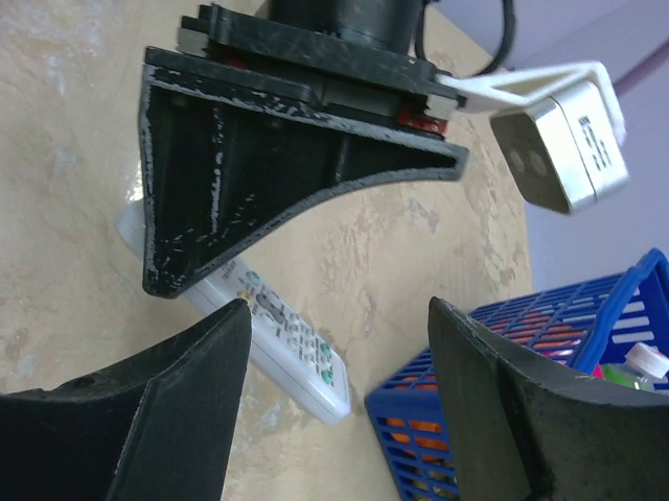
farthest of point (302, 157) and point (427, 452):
point (427, 452)
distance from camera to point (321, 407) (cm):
18.1
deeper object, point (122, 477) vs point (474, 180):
point (474, 180)
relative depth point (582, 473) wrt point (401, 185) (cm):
-43.0
